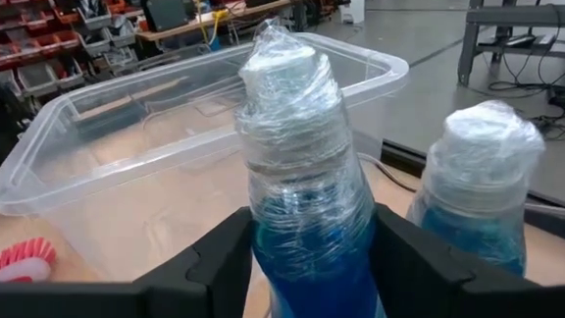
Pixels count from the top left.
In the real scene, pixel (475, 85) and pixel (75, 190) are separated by 9.3 ft, point to point.
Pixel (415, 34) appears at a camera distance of 12.3 ft.
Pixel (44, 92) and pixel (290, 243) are 7.2 ft apart.
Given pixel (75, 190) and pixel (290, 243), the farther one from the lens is pixel (75, 190).
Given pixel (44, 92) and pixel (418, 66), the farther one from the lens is pixel (418, 66).
